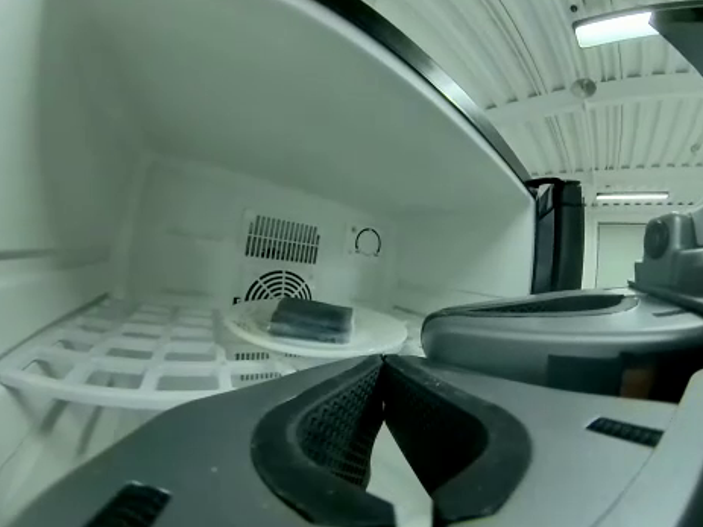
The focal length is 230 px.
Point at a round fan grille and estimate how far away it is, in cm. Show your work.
Position in the image: (278, 284)
Opposite edges: (249, 285), (307, 284)
Span in pixels = sqrt((307 - 249)**2 + (285 - 284)**2) = 58 px
True span ~ 7.0 cm
Distance from the camera = focal length * true span / span in pixels = 230 * 7.0 / 58 = 27.8 cm
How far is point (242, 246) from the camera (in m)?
0.23
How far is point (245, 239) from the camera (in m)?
0.23
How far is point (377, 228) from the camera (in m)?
0.35
